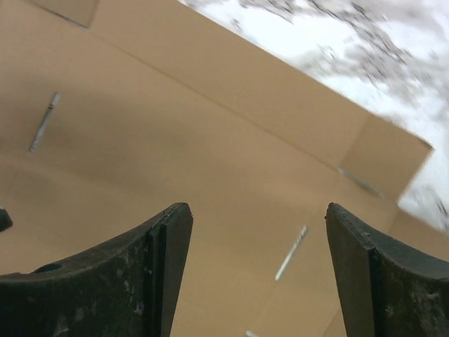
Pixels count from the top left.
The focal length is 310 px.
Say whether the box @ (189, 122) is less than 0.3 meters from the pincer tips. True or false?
true
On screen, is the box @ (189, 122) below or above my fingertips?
above
